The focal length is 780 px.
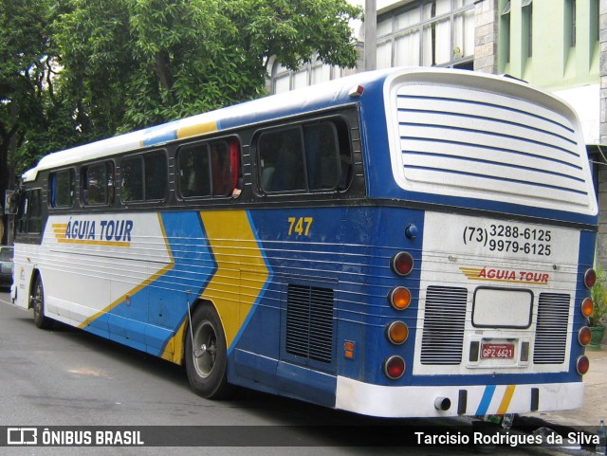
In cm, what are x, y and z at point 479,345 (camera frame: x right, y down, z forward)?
(152, 101, 673)

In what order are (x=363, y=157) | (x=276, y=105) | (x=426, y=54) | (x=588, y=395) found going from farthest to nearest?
1. (x=426, y=54)
2. (x=588, y=395)
3. (x=276, y=105)
4. (x=363, y=157)

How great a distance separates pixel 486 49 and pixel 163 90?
22.6ft

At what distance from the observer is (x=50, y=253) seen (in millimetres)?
14594

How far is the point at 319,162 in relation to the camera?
7.08 m

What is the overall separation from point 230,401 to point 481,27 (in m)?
10.9

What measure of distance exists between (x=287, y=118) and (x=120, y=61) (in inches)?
439

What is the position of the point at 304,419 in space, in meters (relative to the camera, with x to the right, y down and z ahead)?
(0.02, 2.07, 8.41)

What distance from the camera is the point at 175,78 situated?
1667cm

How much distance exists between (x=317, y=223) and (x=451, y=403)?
6.38 ft

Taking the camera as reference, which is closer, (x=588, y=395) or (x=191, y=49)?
(x=588, y=395)

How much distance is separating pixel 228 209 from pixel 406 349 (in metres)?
2.96

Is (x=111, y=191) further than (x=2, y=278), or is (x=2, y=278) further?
(x=2, y=278)

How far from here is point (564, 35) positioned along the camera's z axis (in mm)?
14398

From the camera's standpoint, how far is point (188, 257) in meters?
9.41

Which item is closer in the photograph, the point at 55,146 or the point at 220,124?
the point at 220,124

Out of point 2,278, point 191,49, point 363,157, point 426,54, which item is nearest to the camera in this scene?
point 363,157

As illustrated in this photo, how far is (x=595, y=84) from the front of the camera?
1373cm

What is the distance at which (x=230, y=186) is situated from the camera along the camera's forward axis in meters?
8.48

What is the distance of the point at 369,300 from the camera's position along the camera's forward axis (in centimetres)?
636

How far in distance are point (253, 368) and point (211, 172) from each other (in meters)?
2.38

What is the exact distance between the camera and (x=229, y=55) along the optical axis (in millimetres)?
17344

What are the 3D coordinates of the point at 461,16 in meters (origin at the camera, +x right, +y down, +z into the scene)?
(3.75, -5.02, 18.50)
